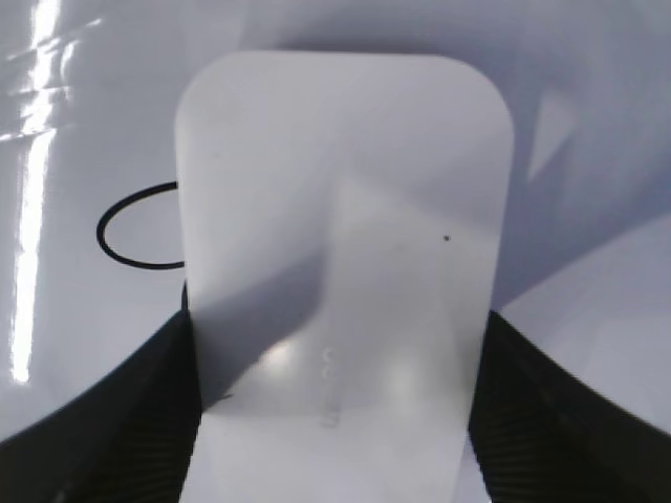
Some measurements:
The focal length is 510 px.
**Question:** Work out how far pixel (55, 443) is from the camera's viewpoint. Report lengths in centimetres. Just the number.
**Answer:** 7.0

**Question:** What is the distance between the camera and the eraser at (341, 241)? Report lengths in centimetres. Just the number.
**Answer:** 10.4

**Question:** Between the eraser at (341, 241) and pixel (155, 42), what's the distance? Report lengths in centimetres. Just the number.
**Answer:** 7.0

**Question:** In this picture, how far from the camera is pixel (155, 42)? Report lengths in centimetres. Just the number.
**Answer:** 12.6

**Question:** ok so pixel (220, 214) and pixel (3, 44), which one is further away from the camera in this shot
**Answer:** pixel (3, 44)

**Question:** Please tell me whether pixel (18, 107) or pixel (587, 69) is farther from the camera.
**Answer:** pixel (18, 107)

